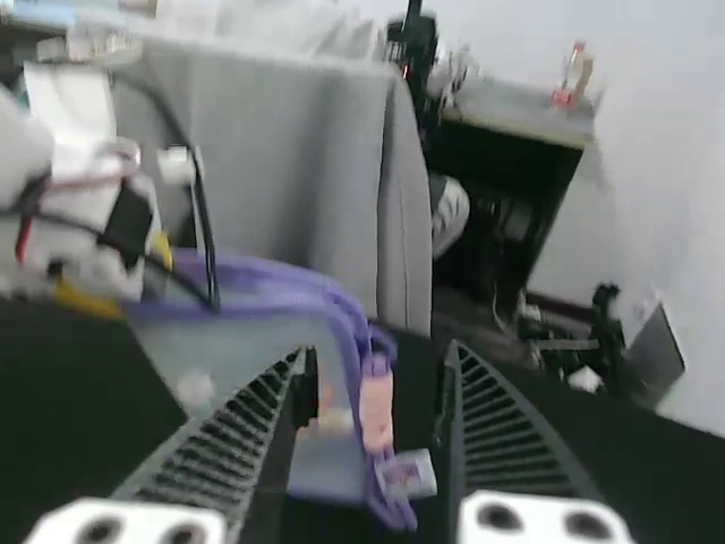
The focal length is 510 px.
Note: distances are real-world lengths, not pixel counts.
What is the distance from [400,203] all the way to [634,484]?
1.349 ft

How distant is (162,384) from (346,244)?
1.078 ft

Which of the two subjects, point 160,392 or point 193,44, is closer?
point 160,392

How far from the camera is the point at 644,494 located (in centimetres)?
40.0

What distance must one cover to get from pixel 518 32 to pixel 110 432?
1.653 m

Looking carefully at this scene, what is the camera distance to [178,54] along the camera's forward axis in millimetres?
642

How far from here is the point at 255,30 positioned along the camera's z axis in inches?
29.93

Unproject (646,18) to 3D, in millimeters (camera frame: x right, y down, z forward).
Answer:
(799, -687, 1412)

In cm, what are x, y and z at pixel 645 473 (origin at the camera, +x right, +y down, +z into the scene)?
(23.5, 16.6, 41.7)

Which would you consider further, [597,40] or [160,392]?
[597,40]

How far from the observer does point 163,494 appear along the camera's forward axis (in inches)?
3.23

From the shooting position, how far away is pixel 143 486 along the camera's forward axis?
0.272 feet

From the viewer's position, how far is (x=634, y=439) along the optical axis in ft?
1.460

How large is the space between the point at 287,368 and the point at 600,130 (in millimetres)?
1689

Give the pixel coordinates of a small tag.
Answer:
[403, 473]

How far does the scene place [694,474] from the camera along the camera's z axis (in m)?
0.422

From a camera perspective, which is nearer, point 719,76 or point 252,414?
point 252,414

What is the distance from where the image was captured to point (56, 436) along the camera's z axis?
0.378 m
